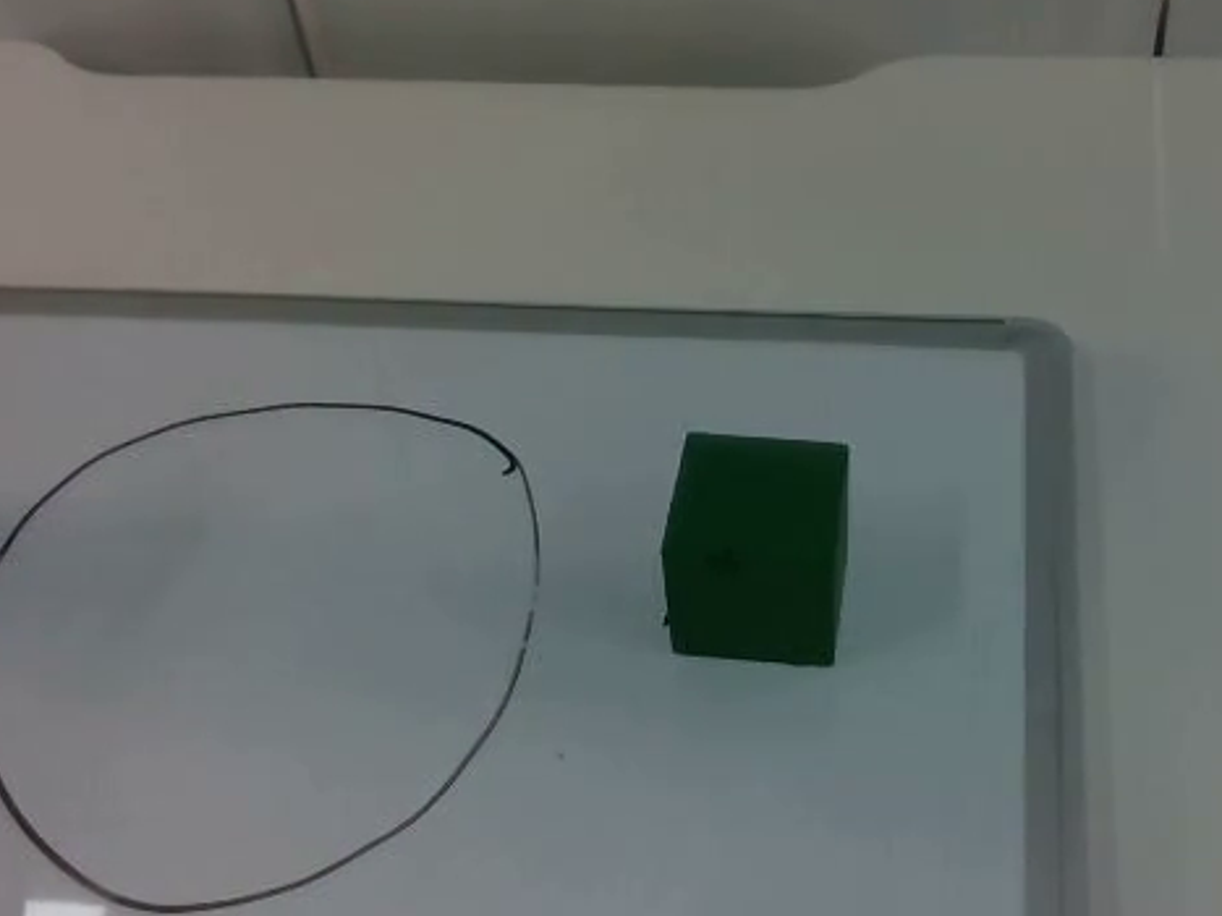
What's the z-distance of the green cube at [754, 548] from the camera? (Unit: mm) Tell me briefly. It's about 449 millimetres away.
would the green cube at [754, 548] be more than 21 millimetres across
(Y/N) Y
